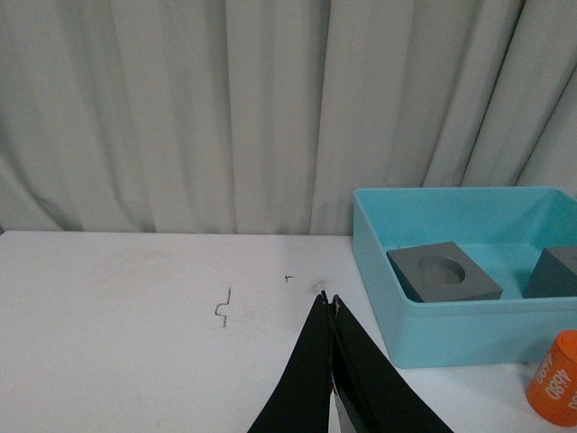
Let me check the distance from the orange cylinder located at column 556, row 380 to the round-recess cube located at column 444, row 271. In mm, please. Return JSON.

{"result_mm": 141}

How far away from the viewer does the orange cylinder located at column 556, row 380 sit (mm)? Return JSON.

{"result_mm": 325}

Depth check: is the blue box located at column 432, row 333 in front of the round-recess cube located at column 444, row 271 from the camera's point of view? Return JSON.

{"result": true}

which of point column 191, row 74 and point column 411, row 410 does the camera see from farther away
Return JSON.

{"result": "point column 191, row 74"}

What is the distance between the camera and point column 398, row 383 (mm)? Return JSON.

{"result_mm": 68}

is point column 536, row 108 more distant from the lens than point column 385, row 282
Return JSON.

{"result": true}

